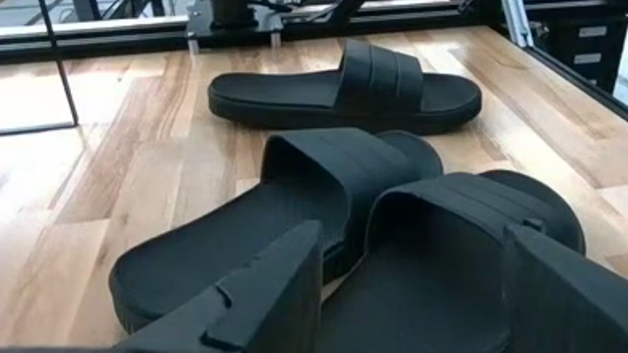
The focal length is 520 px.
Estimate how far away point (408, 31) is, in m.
0.78
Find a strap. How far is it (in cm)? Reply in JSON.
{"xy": [381, 73], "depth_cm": 48.2}
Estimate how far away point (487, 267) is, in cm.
27.5
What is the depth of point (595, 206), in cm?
38.6
